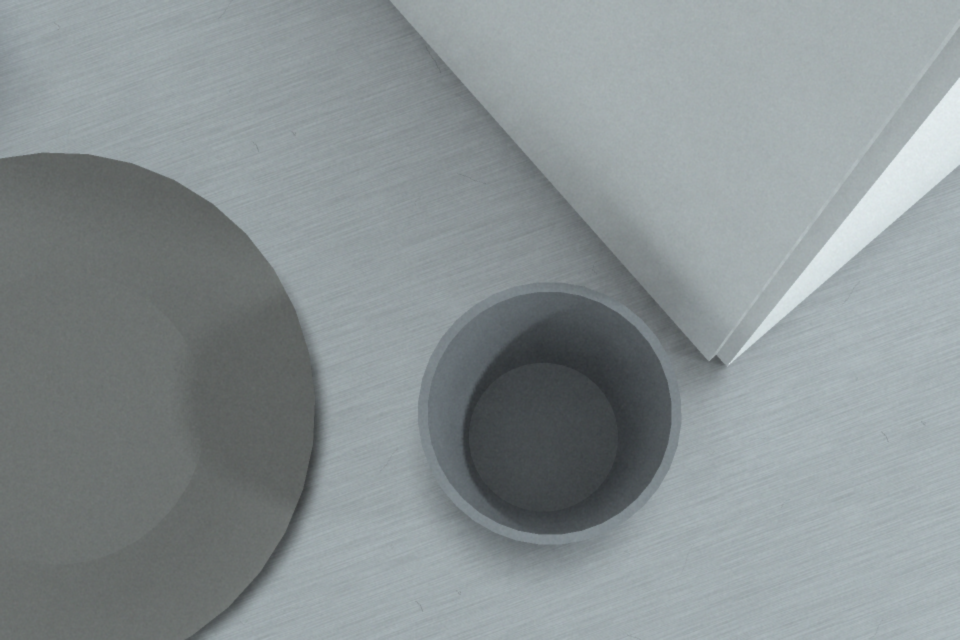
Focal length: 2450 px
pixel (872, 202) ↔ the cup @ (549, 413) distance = 25.8 cm
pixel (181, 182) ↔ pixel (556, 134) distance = 14.9 cm
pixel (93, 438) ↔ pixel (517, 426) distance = 14.5 cm
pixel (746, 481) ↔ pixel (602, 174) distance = 13.8 cm
